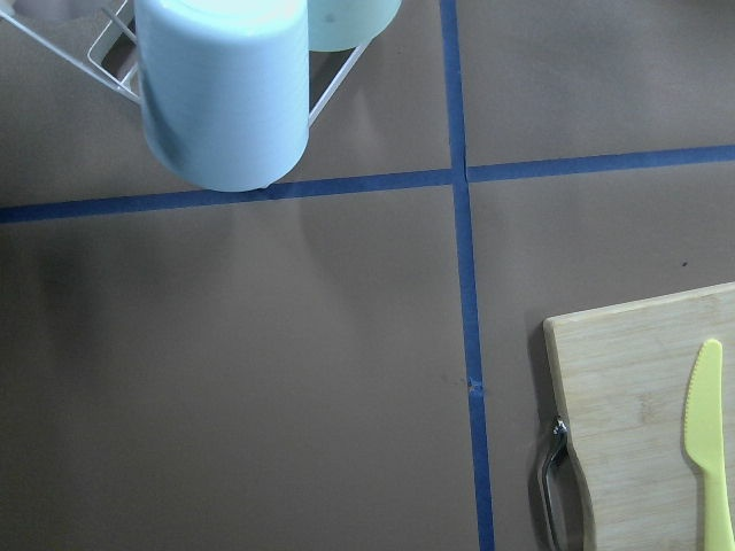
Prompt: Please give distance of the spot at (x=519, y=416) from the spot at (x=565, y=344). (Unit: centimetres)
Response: about 5.4 centimetres

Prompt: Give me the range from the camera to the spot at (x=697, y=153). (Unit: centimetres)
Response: about 33.0 centimetres

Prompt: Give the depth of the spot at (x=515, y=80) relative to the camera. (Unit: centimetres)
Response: about 33.0 centimetres

